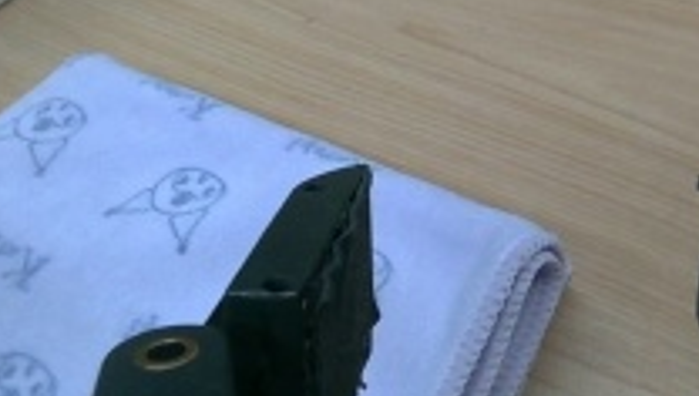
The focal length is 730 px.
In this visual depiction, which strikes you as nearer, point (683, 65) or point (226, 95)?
point (683, 65)

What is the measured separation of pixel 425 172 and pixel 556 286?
68 millimetres

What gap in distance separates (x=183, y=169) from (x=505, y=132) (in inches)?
3.82

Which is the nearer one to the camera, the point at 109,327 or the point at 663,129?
the point at 109,327

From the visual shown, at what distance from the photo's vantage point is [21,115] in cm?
22.4

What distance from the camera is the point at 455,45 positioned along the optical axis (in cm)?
25.6

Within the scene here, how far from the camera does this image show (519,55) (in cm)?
24.8

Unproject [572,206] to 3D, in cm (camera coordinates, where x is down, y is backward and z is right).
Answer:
(0.3, -20.7, 6.5)

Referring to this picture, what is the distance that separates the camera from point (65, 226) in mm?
197

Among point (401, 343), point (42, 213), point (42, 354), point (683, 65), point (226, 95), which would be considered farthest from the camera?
point (226, 95)

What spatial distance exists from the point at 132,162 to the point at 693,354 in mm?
155

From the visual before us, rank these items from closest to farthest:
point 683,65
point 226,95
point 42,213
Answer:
point 42,213 < point 683,65 < point 226,95

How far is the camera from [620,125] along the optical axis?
8.70 inches

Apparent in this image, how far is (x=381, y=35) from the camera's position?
0.873ft

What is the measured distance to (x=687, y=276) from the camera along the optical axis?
186 mm

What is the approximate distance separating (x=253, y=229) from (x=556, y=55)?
125 mm

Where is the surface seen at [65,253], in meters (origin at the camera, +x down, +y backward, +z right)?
(0.013, -0.192, -0.067)

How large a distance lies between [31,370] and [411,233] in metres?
0.090

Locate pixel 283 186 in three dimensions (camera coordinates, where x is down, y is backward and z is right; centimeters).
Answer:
(-0.3, -19.2, -1.6)

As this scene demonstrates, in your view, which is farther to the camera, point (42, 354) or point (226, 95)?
point (226, 95)

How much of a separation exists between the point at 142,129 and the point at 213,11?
9.3 centimetres

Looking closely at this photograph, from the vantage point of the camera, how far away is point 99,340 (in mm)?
179

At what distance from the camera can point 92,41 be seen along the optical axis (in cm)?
29.0
